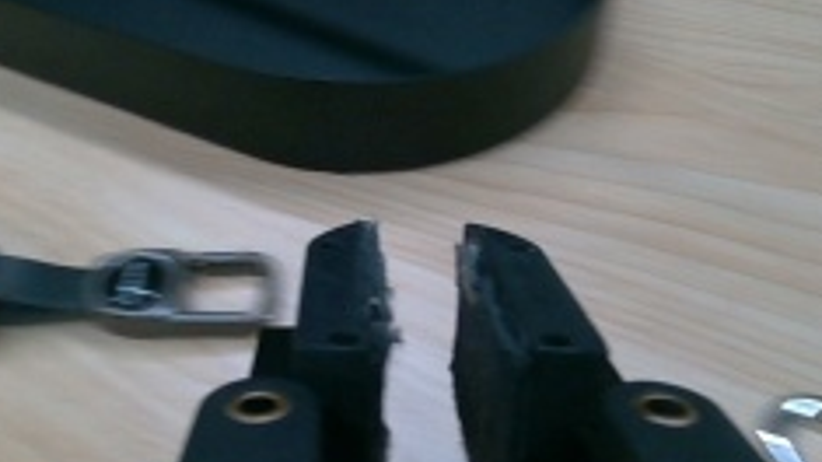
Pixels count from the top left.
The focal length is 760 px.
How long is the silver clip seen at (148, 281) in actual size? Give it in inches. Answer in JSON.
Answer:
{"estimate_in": 1.6}
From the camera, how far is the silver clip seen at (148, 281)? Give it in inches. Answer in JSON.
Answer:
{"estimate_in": 6.8}
